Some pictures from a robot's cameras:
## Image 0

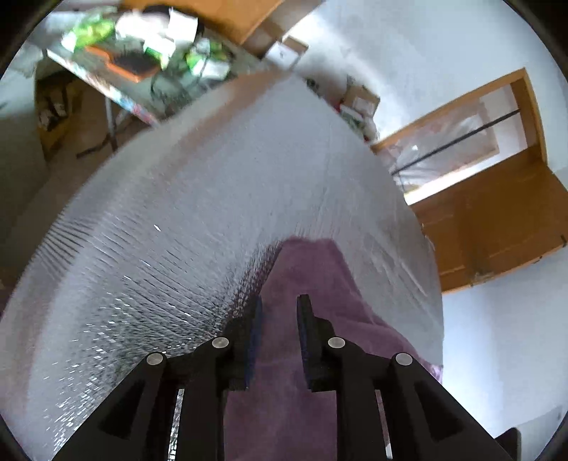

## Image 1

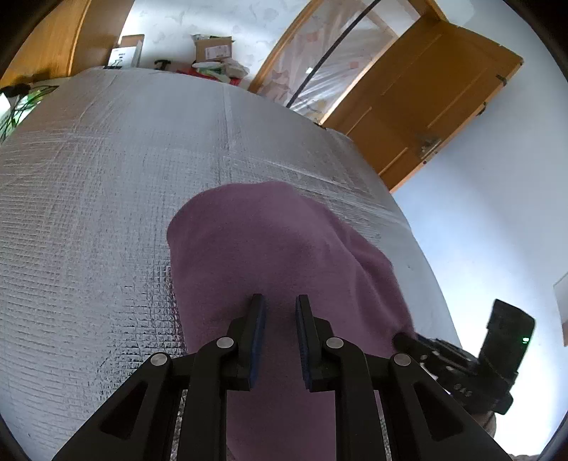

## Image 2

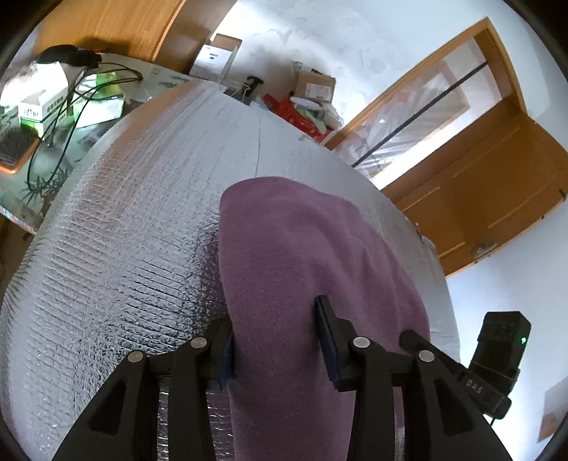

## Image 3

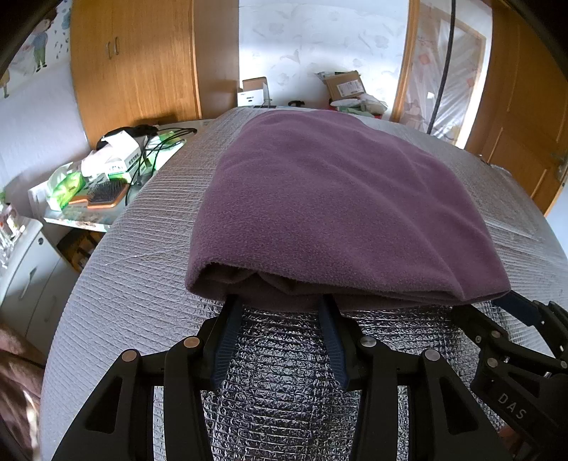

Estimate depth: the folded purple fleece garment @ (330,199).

0.112m

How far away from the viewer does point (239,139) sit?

0.166m

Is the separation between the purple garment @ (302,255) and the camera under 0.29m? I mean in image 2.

yes

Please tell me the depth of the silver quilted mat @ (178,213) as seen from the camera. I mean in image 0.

0.149m

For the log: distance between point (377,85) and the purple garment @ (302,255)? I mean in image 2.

1.294m

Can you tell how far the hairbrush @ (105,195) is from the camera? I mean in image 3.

0.386m

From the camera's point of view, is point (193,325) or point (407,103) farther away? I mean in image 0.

point (407,103)

